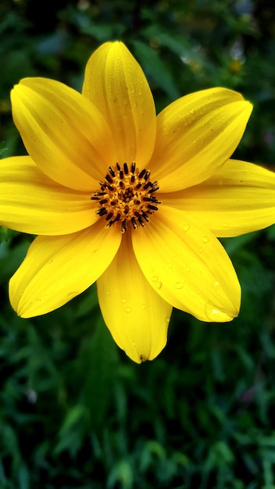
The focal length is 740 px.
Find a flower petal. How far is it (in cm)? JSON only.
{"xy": [133, 306], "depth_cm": 13.0}
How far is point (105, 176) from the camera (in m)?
0.141
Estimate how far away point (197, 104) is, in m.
0.131
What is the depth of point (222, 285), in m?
0.130
